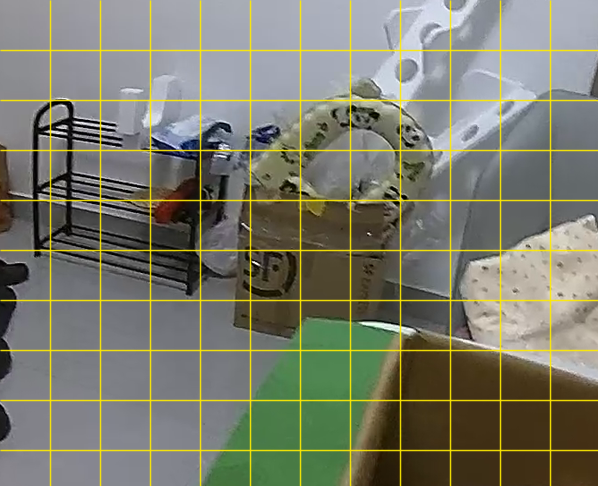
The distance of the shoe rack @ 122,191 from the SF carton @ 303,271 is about 2.6 ft.
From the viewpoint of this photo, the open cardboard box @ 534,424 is 1.0 ft away.
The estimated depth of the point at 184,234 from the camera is 6.9 ft.
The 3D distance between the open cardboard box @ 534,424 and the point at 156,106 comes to 6.1 ft.
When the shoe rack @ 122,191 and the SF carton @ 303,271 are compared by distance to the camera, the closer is the SF carton.
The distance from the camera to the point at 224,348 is 6.0 ft.
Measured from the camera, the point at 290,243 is 5.8 ft away.
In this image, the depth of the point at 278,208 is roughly 5.6 ft.
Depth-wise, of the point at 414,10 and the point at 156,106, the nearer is the point at 414,10.
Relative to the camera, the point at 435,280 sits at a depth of 6.4 ft.
